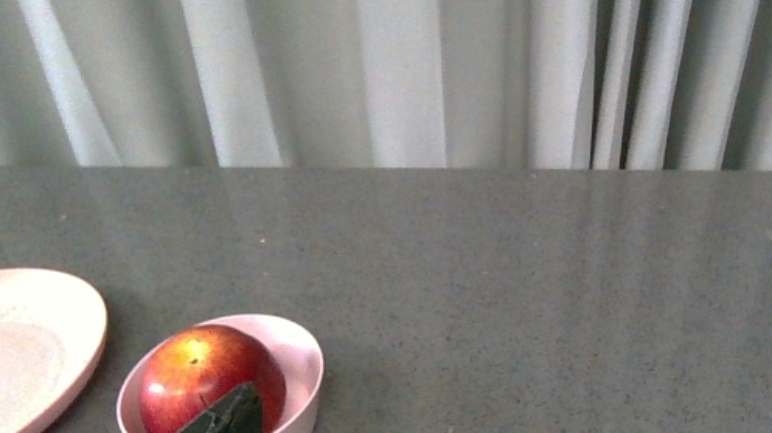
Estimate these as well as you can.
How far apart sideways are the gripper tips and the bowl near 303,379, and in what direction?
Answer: left 11.5 centimeters
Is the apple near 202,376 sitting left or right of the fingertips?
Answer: left
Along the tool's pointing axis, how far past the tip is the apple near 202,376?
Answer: 17.9 centimeters
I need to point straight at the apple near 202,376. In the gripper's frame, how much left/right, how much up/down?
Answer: left 15.0 centimeters / down 14.9 centimeters
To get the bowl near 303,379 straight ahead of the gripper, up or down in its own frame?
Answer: down
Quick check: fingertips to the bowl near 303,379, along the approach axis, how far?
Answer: 23.4 centimeters
